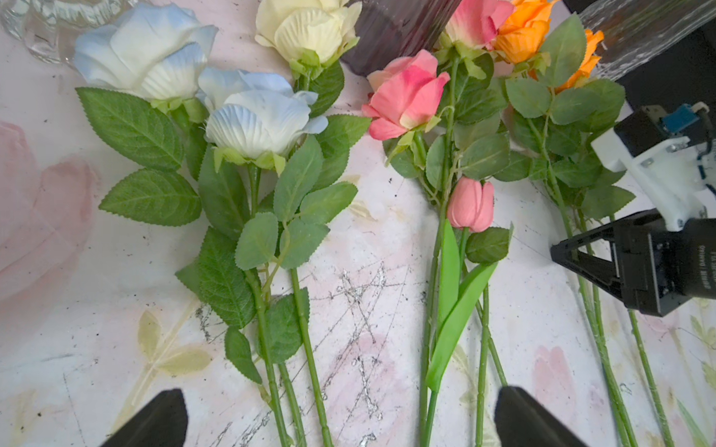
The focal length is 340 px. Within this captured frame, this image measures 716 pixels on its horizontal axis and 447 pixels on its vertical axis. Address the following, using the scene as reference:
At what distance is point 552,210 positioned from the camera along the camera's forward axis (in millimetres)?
391

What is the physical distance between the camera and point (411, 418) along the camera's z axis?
0.27 m

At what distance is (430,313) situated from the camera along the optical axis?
0.29 m

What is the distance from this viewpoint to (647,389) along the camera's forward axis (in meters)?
0.39

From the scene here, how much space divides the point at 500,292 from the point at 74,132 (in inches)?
14.11

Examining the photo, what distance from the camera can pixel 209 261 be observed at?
8.29 inches

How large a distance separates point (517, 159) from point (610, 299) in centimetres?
18.7

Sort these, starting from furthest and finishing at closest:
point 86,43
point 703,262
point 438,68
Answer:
point 438,68, point 703,262, point 86,43

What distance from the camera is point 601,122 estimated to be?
36.1 cm

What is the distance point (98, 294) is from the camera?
198mm

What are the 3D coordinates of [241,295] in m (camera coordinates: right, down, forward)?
(-0.076, 0.043, 0.220)

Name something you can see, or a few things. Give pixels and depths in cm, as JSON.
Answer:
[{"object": "pale-blue roses", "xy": [228, 101], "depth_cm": 19.4}]

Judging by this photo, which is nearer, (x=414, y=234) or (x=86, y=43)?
(x=86, y=43)

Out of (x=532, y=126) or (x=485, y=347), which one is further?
(x=532, y=126)

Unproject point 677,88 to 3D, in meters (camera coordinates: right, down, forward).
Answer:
(0.414, -0.166, 0.464)

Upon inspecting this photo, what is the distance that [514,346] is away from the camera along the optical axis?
12.74 inches

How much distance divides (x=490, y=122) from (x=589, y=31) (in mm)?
171

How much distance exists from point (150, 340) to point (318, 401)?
0.370 ft
